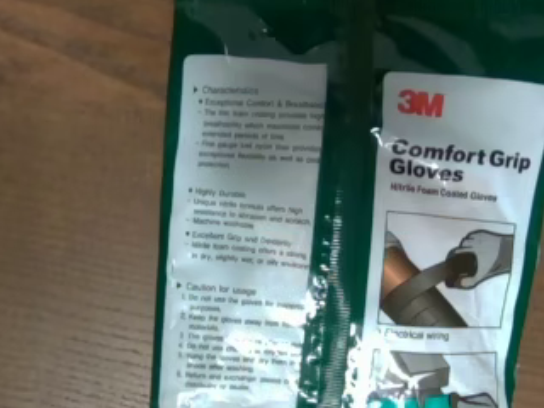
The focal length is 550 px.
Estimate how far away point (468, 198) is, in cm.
19.0
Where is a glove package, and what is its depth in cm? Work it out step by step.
Pixel: (371, 70)
Endpoints: (162, 253), (532, 274)
Size in the image = √((532 - 162)² + (274 - 253)²) = 371 px
Actual size ≈ 13.4 cm
Distance = focal length · actual size / size in the image = 550 · 13.4 / 371 = 19.9 cm
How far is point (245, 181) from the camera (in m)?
0.189
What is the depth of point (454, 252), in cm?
19.1
